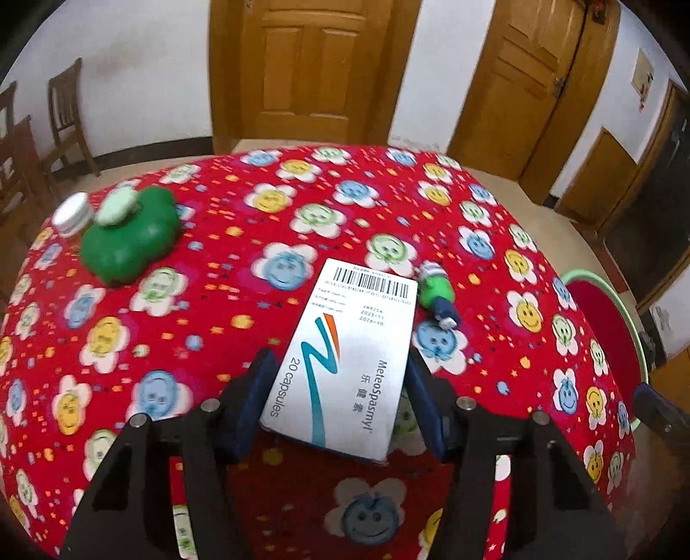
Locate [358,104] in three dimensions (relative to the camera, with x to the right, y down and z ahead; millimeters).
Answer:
(94, -1043, 1270)

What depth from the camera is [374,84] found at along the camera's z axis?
116.0 cm

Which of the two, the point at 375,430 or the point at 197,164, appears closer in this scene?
the point at 375,430

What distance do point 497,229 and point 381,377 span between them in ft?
0.68

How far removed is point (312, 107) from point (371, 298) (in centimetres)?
157.6

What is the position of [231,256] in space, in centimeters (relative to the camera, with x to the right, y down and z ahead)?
(-7.2, -1.9, 16.3)

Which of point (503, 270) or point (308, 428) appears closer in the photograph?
point (308, 428)

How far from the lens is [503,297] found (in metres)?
0.17

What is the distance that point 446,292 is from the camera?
14.9 centimetres

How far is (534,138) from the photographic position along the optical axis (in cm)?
137.4

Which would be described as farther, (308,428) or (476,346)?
(476,346)

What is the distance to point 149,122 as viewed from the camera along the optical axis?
3.343 feet

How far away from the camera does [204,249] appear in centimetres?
16.3

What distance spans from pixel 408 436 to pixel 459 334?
0.231 feet

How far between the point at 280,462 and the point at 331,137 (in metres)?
1.67

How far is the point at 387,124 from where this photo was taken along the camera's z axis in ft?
3.96

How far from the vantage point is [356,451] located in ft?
0.27
